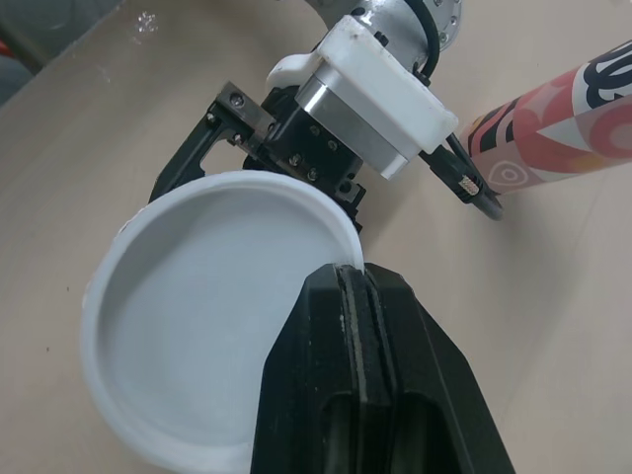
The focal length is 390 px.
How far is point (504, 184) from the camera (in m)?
0.286
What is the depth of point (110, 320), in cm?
8.6
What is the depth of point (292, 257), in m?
0.102
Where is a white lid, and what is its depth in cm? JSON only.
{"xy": [192, 293], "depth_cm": 9.7}
